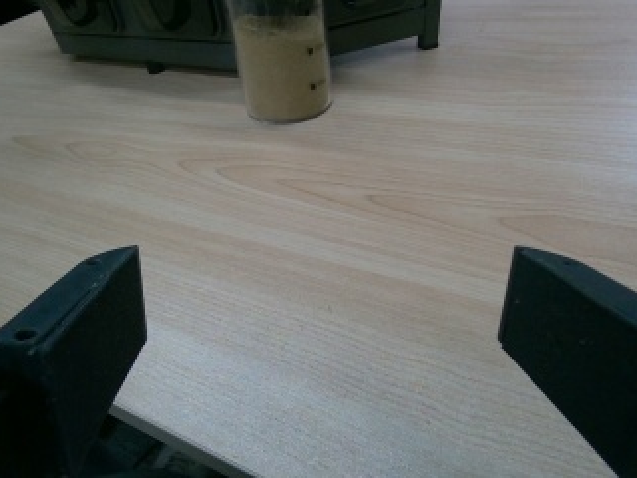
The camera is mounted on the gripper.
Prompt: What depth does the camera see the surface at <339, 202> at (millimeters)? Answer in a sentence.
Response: Relative to the camera, the surface at <339, 202> sits at a depth of 151 mm.

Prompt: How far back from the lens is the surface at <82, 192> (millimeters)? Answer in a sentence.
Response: The surface at <82, 192> sits 173 mm from the camera.

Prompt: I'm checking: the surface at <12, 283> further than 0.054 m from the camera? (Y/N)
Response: Y

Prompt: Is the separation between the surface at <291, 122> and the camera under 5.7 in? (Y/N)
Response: N

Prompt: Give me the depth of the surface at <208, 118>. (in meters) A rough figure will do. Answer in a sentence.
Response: Relative to the camera, the surface at <208, 118> sits at a depth of 0.21 m.

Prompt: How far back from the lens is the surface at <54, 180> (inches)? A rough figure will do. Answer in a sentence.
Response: Measured from the camera, the surface at <54, 180> is 7 in away.

